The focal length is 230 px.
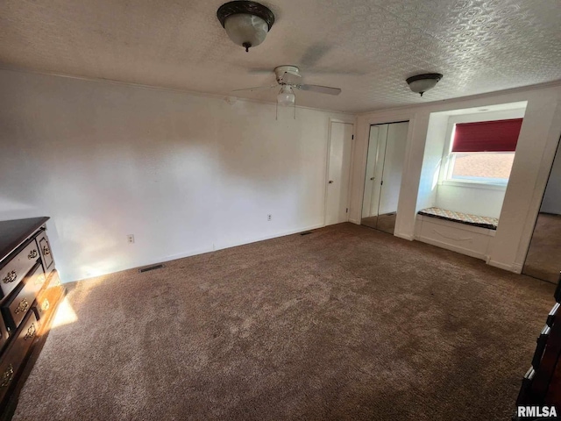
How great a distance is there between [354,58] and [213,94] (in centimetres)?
191

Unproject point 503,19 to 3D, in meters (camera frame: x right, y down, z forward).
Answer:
(1.24, -1.06, 1.29)

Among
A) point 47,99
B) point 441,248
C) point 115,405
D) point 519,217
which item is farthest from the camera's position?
point 441,248

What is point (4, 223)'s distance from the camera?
6.85 feet

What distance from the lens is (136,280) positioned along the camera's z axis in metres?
2.68

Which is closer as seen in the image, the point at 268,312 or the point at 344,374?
the point at 344,374

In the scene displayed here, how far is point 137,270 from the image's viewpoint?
9.48ft

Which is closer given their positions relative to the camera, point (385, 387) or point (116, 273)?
point (385, 387)

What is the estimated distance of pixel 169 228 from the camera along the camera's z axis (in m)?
3.11

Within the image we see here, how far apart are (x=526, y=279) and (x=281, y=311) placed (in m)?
2.96

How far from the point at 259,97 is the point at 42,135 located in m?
2.42

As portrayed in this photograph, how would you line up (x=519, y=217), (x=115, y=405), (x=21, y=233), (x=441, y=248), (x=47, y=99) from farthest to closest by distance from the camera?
(x=441, y=248) > (x=519, y=217) > (x=47, y=99) > (x=21, y=233) > (x=115, y=405)

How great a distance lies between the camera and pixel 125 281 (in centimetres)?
266

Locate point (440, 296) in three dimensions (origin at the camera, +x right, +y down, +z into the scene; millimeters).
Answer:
(1671, 893, 2420)

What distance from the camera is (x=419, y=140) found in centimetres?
370

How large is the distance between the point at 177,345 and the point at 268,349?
27.8 inches

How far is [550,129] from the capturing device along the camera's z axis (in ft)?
8.31

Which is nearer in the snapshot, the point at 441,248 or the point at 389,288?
the point at 389,288

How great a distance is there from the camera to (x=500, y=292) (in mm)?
2490

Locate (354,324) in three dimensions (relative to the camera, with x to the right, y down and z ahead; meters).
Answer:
(0.65, 0.99, 2.02)

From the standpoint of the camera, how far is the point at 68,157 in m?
2.44

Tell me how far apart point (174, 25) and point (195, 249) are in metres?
2.63

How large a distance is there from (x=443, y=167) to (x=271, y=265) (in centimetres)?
345
